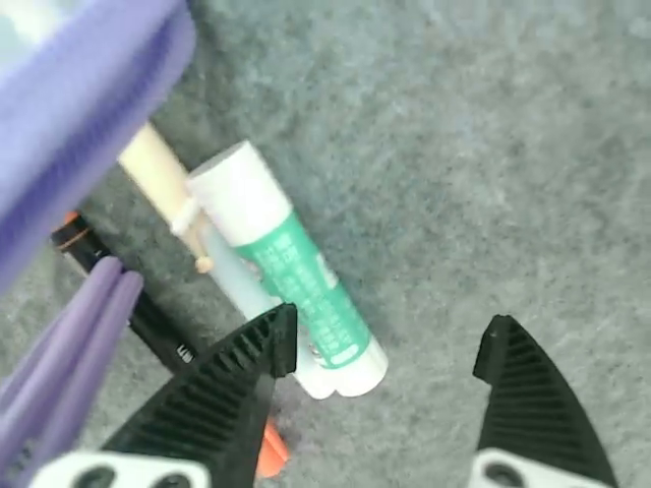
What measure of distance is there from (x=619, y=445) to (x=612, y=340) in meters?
0.054

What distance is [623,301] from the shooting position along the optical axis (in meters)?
0.146

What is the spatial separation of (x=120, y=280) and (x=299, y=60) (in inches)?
2.96

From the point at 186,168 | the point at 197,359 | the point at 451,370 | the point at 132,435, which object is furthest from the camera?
the point at 451,370

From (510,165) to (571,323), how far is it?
60mm

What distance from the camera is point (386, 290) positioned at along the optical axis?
0.145 m

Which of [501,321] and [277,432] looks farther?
[277,432]

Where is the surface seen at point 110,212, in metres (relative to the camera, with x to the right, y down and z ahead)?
(-0.066, -0.009, 0.134)

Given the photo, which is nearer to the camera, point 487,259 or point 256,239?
point 256,239

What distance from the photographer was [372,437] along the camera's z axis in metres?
0.176

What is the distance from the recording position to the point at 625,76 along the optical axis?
11.5cm

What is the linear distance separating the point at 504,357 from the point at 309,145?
0.236 ft

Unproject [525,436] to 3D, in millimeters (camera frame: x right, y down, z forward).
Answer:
(34, 34, 82)

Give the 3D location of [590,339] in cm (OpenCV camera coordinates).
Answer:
(8.4, 3.1, 15.3)

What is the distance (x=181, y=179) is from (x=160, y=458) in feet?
0.225

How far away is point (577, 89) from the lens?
0.117 metres

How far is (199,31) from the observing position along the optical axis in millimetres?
112

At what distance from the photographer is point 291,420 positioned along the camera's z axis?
0.565ft

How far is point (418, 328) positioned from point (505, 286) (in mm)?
31

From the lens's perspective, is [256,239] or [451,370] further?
[451,370]

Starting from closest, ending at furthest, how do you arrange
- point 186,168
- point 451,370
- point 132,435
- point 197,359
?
point 132,435 < point 197,359 < point 186,168 < point 451,370

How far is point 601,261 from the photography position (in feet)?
0.457

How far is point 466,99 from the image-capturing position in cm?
11.8
